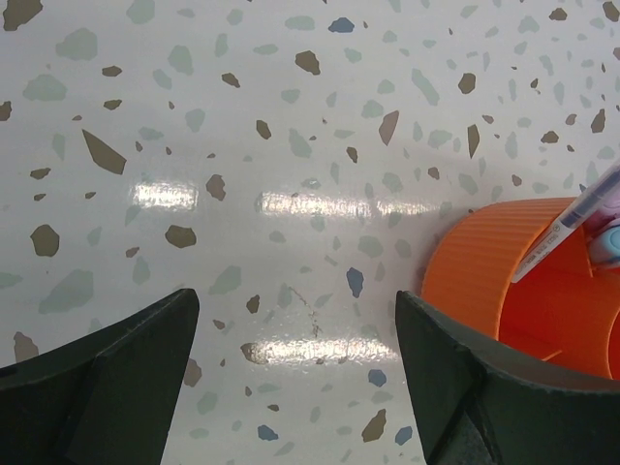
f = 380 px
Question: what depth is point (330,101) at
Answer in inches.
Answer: Estimated at 10.5 inches.

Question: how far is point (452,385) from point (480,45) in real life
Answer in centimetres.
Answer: approx 29.9 centimetres

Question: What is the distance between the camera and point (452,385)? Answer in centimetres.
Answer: Point (452,385) sits about 8.9 centimetres away.

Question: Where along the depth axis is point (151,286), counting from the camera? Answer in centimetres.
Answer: Close to 23.4 centimetres.

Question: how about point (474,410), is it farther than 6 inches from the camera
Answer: No

